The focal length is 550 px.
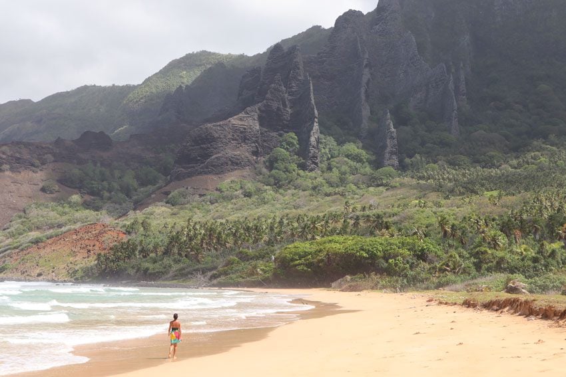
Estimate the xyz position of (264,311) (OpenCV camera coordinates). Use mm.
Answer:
(-1247, 8386, 37125)

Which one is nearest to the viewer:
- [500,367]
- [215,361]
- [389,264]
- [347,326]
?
[500,367]

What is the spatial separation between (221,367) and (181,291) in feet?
183

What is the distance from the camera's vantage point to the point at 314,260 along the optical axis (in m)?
74.9

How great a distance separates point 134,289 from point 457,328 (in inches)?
2541

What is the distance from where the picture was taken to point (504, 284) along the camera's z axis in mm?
40125

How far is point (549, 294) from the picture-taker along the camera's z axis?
31625 millimetres

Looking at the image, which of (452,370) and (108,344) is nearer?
(452,370)

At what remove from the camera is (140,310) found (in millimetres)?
36844

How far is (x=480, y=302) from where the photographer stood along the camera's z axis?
26688mm

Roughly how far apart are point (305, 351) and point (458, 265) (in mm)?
46173

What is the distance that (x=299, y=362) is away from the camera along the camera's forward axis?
16.0m

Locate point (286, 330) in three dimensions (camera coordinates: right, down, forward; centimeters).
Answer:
(17, 669, 2561)

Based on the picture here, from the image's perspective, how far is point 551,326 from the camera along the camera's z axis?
56.8 ft

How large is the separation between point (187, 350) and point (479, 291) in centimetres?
2533

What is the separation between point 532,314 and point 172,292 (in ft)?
167

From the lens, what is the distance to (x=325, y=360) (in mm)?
15758

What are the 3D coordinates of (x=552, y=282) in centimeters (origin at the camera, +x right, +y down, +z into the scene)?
(1710, 596, 3462)

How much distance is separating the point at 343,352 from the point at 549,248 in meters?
53.3

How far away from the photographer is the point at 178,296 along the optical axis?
54969 millimetres

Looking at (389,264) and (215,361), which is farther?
(389,264)

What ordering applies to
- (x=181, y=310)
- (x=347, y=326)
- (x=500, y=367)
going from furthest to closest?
(x=181, y=310)
(x=347, y=326)
(x=500, y=367)
